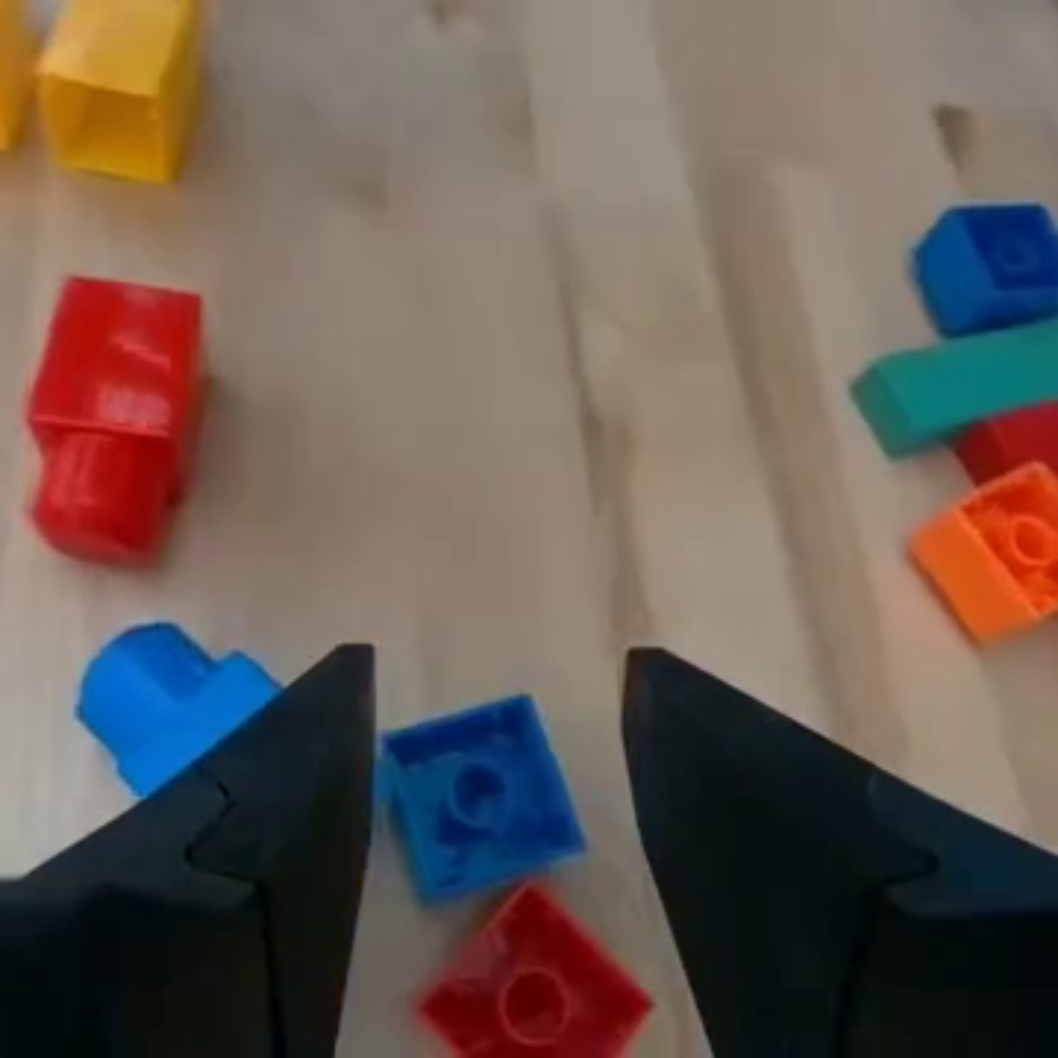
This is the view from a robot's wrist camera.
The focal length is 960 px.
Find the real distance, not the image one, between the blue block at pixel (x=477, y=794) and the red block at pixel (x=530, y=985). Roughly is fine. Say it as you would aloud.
Thirty-five millimetres
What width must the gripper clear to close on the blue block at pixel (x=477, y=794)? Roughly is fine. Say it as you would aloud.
Thirty-four millimetres
